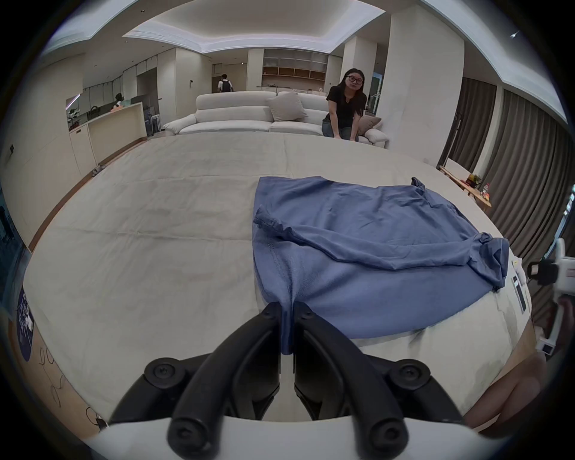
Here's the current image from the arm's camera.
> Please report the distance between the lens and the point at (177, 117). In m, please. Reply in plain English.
The depth is 3.203 m.
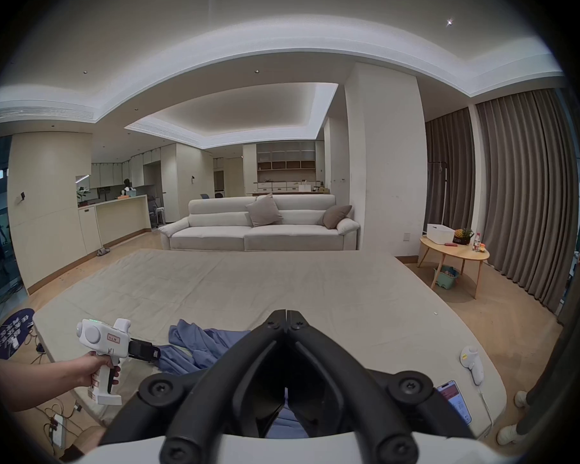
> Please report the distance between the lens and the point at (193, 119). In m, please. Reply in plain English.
The depth is 3.300 m.
